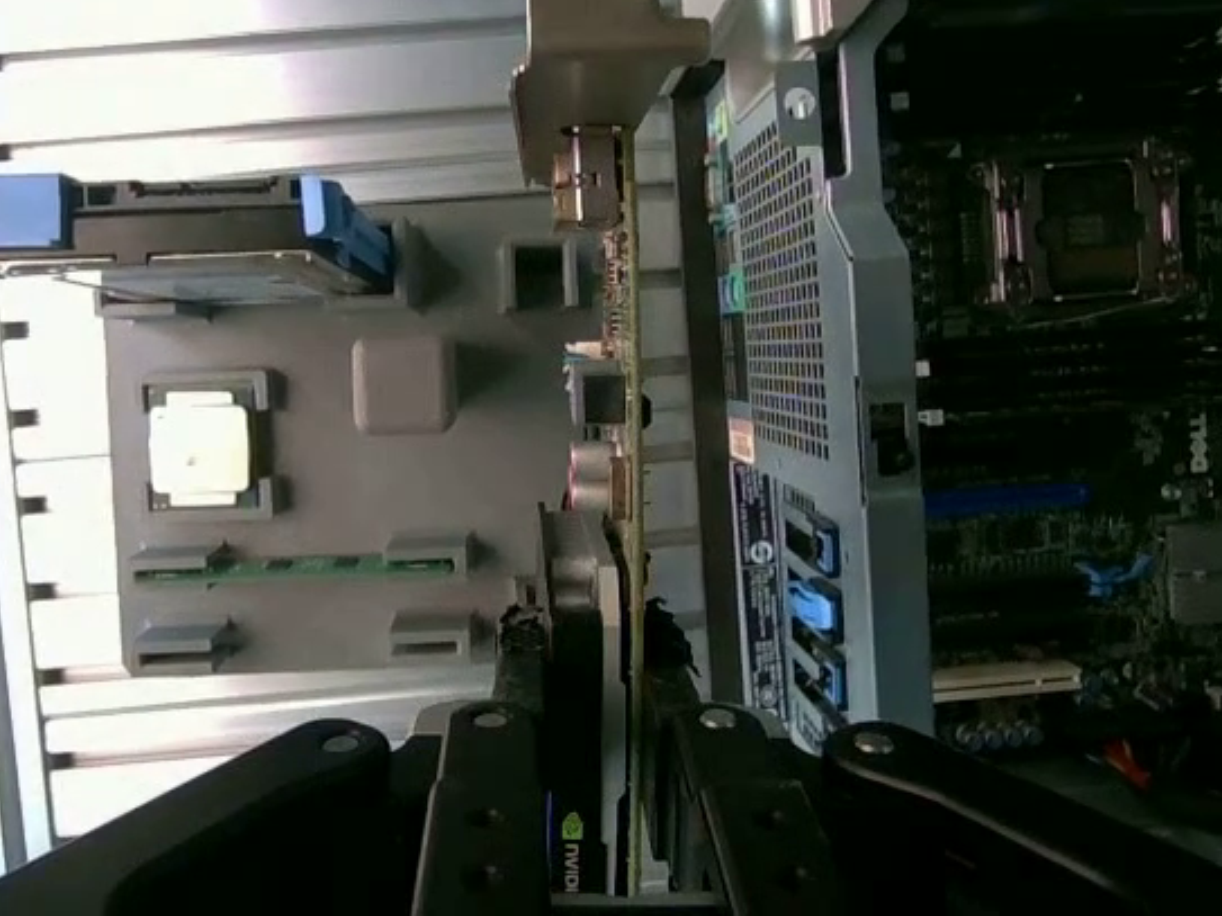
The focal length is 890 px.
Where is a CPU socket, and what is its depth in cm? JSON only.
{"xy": [1085, 219], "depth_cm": 38.9}
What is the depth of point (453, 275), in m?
0.401
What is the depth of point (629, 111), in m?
0.138
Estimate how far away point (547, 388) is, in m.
0.403
